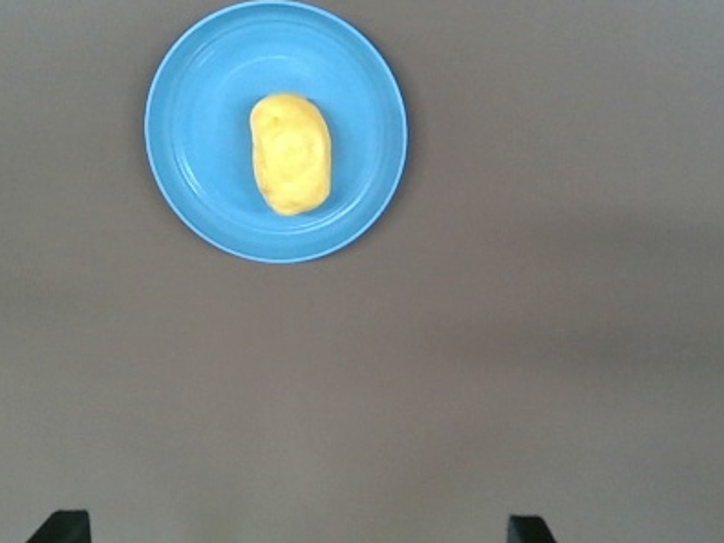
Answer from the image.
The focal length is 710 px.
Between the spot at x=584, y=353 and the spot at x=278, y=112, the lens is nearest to the spot at x=278, y=112.
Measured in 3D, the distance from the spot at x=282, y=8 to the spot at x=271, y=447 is 380 millimeters.
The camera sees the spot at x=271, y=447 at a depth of 650 millimeters.
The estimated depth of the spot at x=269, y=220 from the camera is 571 millimeters.
